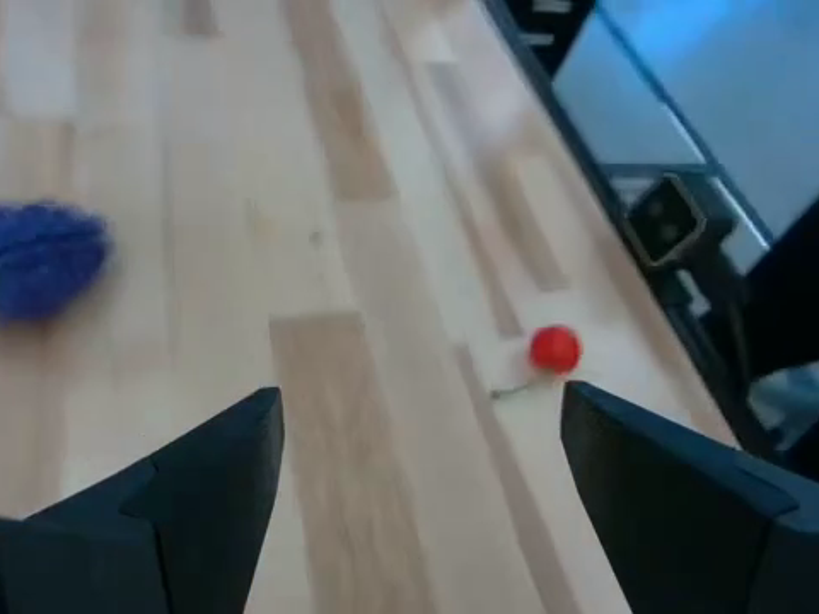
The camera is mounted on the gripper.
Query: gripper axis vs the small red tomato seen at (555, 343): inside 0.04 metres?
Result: No
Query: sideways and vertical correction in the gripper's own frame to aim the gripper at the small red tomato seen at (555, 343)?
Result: 0.082 metres to the right and 0.052 metres down
